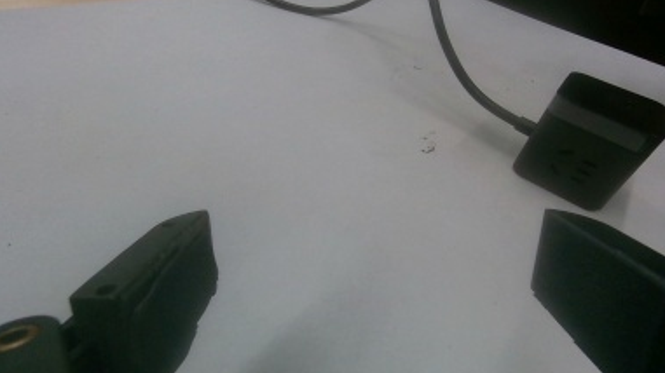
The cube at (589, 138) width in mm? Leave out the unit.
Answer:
58
